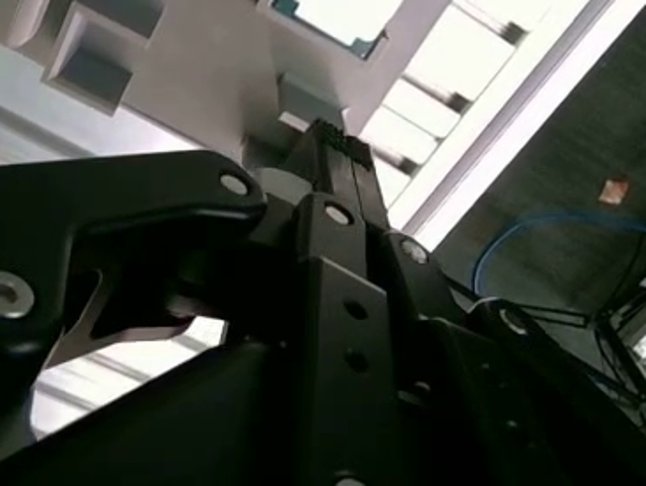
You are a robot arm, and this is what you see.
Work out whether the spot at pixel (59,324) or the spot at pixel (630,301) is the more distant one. spot at pixel (630,301)
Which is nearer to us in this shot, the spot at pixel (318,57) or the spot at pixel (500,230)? spot at pixel (318,57)
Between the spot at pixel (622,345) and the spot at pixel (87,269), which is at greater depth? spot at pixel (622,345)
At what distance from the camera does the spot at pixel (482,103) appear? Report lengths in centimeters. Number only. 34.3
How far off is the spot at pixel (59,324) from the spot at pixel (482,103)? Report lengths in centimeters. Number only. 29.7
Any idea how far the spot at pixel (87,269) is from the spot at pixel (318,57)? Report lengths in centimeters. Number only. 23.8
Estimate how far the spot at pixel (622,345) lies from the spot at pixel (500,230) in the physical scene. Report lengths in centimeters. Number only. 30.2
